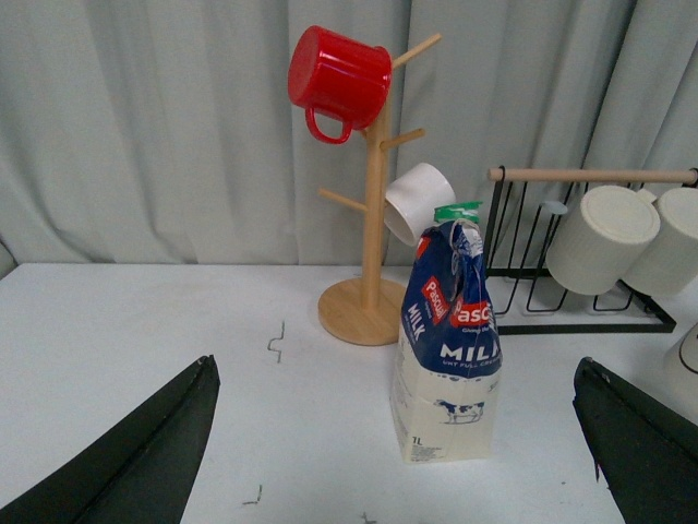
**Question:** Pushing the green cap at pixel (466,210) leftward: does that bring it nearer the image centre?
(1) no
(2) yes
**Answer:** 2

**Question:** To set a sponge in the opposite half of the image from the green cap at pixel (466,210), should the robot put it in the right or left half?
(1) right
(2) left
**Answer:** 2

